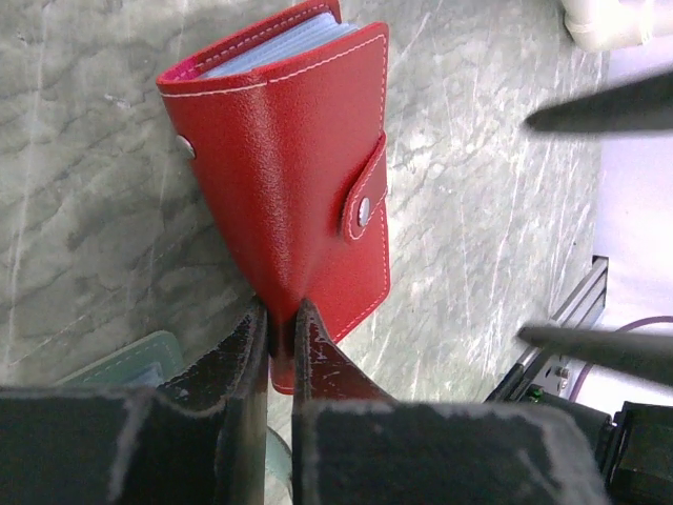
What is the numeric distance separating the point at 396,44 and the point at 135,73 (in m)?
0.125

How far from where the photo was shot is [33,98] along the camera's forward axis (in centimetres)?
10.2

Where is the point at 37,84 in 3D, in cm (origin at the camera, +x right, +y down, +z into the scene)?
(-7.1, -4.0, 10.2)

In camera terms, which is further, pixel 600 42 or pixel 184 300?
pixel 600 42

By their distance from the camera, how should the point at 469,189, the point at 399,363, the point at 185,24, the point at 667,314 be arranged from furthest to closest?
1. the point at 667,314
2. the point at 469,189
3. the point at 399,363
4. the point at 185,24

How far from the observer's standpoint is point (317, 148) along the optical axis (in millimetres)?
123

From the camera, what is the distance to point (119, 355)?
0.408 ft

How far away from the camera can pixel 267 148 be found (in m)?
0.110

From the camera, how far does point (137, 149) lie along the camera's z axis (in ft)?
0.404

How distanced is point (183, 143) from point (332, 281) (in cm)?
6.7

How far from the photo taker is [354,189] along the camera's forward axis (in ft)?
0.457

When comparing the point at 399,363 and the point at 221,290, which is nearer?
the point at 221,290

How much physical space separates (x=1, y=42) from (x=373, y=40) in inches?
3.64

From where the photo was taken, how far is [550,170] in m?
0.384

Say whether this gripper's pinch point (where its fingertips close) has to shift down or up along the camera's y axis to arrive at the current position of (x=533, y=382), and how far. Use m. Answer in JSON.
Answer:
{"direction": "down", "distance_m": 0.096}

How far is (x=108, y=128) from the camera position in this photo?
11.6cm

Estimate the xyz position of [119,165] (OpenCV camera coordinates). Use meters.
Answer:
(-0.059, -0.024, 0.120)

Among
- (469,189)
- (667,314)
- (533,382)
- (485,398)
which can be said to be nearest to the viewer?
(469,189)

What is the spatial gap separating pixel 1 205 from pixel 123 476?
3.91 inches

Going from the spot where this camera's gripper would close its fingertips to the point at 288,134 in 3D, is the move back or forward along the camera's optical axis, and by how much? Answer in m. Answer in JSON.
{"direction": "back", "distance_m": 0.036}

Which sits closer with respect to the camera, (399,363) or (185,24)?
(185,24)

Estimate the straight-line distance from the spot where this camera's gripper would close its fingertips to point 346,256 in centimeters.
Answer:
2.7

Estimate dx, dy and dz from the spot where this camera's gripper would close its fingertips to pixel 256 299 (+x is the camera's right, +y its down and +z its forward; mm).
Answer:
(-8, -4, -14)

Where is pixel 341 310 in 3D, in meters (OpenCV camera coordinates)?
(0.001, 0.021, 0.162)

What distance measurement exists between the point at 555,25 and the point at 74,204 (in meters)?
0.360

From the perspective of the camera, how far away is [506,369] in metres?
0.377

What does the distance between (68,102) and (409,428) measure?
0.115 m
